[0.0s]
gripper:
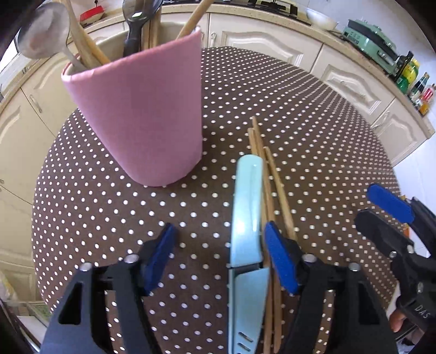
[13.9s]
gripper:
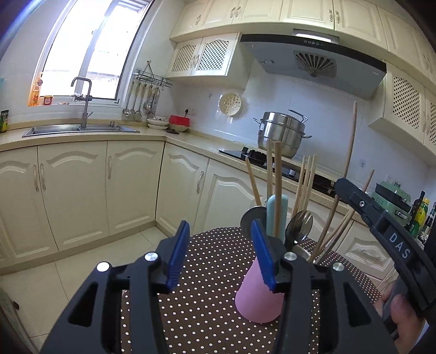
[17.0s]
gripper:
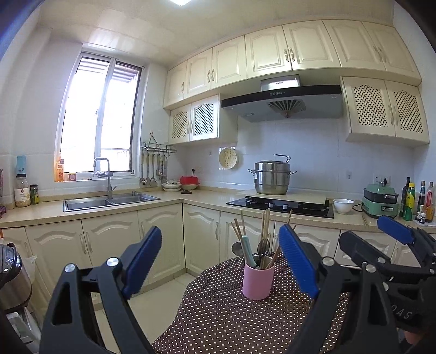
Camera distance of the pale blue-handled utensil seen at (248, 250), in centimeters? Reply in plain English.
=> The camera is 37.7 cm from the pale blue-handled utensil seen at (248, 250).
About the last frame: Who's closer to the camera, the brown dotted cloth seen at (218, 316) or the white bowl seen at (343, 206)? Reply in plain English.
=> The brown dotted cloth, I think.
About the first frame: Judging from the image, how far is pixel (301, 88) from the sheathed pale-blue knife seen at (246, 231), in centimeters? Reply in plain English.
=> Best guess: 23.6 cm.
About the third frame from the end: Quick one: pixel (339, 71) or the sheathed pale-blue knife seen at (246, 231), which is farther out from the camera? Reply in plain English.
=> Pixel (339, 71) is more distant.
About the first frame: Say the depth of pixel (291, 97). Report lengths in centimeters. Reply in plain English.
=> Roughly 19.6 cm from the viewpoint.
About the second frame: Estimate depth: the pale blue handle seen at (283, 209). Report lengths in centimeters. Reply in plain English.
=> The depth is 14.8 cm.
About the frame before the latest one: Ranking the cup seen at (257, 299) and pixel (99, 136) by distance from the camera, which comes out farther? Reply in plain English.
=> Pixel (99, 136) is further.
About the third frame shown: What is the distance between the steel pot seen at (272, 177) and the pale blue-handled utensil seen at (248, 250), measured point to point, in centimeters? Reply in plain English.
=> Close to 81.1 cm.
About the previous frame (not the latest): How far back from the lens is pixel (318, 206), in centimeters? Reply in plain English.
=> 61.5 cm from the camera.
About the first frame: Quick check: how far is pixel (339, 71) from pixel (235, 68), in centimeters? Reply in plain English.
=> About 48.5 cm, straight-line.
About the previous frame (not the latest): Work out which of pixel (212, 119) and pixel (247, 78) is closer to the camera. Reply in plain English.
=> Pixel (247, 78) is in front.
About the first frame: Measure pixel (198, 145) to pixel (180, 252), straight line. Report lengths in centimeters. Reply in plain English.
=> Roughly 7.8 cm.
